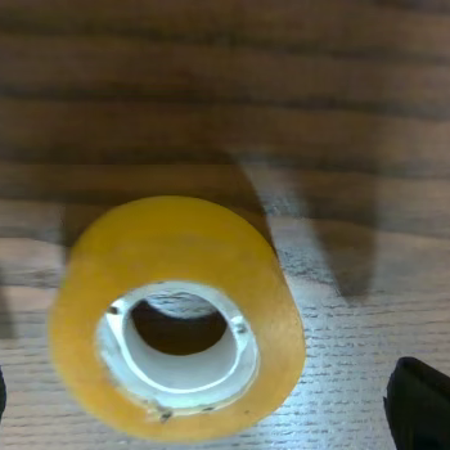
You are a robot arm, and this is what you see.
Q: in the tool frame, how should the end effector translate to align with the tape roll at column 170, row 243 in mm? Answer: Left 3 mm, then up 36 mm.
